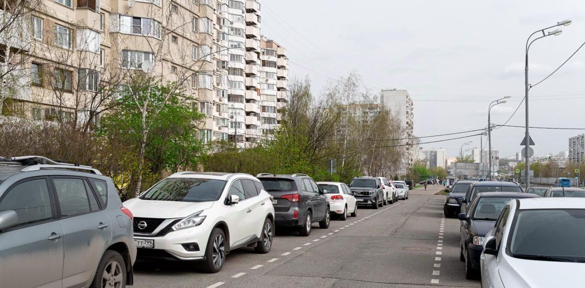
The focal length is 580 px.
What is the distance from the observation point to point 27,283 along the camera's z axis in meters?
5.14

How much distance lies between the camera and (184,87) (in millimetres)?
24047

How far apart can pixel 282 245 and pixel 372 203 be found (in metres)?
18.5

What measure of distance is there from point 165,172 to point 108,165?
1038cm

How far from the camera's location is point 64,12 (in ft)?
99.3

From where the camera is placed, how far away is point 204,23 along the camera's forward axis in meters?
35.8

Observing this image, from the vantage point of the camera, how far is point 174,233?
30.4 ft

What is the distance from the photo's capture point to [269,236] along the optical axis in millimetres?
12852

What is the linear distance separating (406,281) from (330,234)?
824cm

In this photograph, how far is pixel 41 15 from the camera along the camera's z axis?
1069 inches

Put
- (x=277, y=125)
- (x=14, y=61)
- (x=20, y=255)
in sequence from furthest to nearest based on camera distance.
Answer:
(x=277, y=125) > (x=14, y=61) > (x=20, y=255)

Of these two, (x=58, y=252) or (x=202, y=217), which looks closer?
(x=58, y=252)

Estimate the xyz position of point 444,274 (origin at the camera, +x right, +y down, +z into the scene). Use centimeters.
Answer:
(263, 226, 1007)

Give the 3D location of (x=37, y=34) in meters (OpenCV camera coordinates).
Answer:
(-10.11, -4.37, 23.17)

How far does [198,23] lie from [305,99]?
10.7m

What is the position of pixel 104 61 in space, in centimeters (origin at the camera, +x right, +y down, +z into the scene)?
(-1122, -495, 3494)

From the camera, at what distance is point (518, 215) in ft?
21.0

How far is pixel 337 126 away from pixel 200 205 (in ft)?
112

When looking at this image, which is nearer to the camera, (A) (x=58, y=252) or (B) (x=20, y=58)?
(A) (x=58, y=252)

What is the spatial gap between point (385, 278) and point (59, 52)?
15397 millimetres

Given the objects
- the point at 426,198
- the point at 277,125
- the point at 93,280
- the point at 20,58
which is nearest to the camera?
the point at 93,280

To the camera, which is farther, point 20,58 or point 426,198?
point 426,198

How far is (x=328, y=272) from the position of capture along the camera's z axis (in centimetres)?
1009
